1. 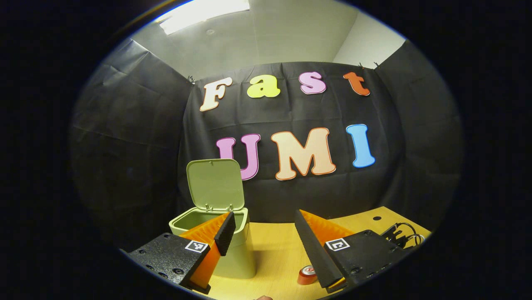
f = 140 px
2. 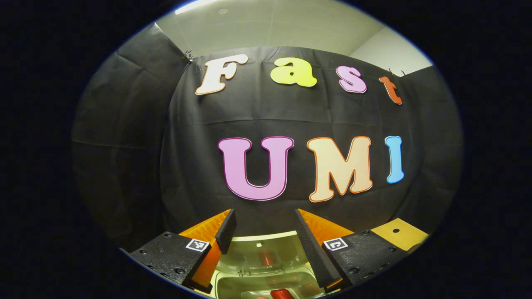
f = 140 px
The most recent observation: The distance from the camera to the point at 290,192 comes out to 51.1 cm.
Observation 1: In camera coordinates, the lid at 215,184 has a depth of 39.8 cm.
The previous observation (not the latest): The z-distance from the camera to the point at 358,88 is 66.6 cm.
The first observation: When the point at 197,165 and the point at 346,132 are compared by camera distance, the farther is the point at 346,132.
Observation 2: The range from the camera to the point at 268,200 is 52.3 cm.
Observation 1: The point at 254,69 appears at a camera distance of 84.5 cm.
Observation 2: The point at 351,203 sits 47.8 cm from the camera.
